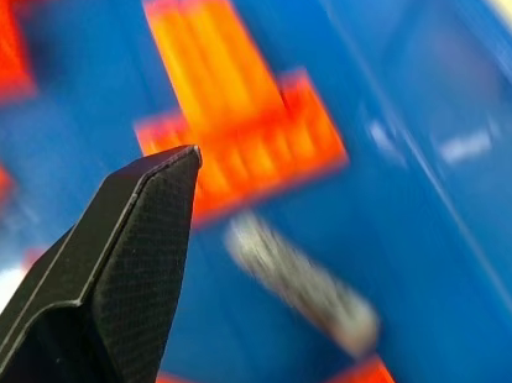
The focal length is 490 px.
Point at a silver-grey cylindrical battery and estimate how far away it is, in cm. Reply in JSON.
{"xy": [309, 289], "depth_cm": 14.3}
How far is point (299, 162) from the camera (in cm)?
16.5
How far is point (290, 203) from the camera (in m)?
0.16
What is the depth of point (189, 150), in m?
0.10
